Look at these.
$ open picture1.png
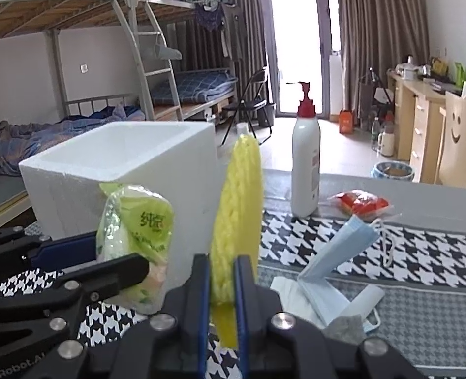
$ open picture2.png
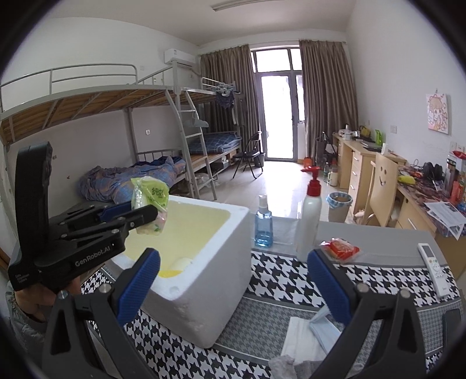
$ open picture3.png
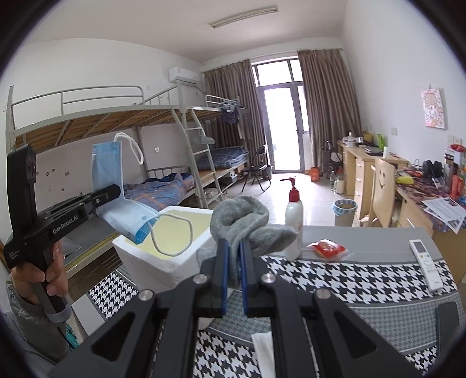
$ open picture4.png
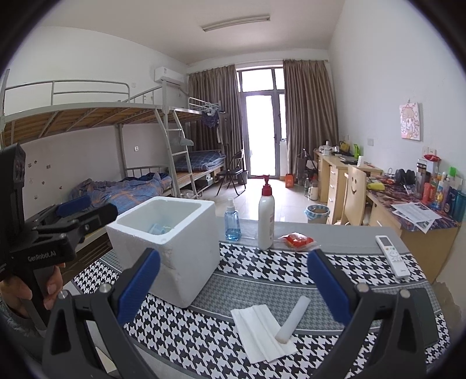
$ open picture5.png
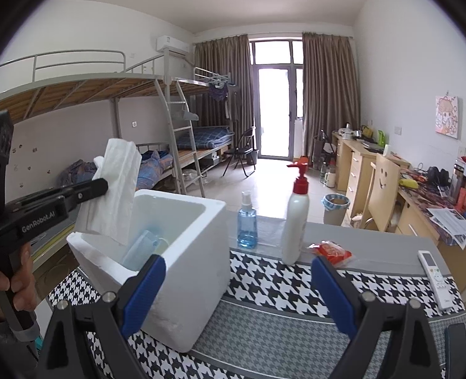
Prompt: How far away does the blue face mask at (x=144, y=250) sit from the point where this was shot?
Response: Around 298 millimetres

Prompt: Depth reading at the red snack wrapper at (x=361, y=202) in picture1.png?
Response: Around 427 millimetres

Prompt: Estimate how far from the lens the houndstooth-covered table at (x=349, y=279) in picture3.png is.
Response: Around 294 millimetres

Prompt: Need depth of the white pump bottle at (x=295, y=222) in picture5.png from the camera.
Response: Around 315 millimetres

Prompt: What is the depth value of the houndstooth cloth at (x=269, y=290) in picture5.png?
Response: Around 297 millimetres

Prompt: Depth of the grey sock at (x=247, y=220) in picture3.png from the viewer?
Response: Around 137 millimetres

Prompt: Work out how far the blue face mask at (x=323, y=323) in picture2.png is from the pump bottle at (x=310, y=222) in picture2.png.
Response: Around 188 millimetres

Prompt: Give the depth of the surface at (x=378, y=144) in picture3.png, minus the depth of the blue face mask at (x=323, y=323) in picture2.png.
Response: 1604 millimetres

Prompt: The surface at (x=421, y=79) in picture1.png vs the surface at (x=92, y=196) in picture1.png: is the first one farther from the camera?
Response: Yes

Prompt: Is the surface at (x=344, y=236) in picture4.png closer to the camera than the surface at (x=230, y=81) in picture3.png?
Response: Yes

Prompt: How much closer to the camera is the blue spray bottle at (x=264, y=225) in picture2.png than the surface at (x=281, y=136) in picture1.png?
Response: 2942 millimetres

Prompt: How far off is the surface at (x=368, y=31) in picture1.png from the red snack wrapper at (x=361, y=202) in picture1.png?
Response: Around 3520 millimetres

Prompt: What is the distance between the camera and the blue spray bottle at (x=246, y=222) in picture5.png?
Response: Around 391 millimetres

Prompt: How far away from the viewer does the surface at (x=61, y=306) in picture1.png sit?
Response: Around 110 millimetres

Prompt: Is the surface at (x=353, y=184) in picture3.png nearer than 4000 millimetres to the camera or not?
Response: Yes

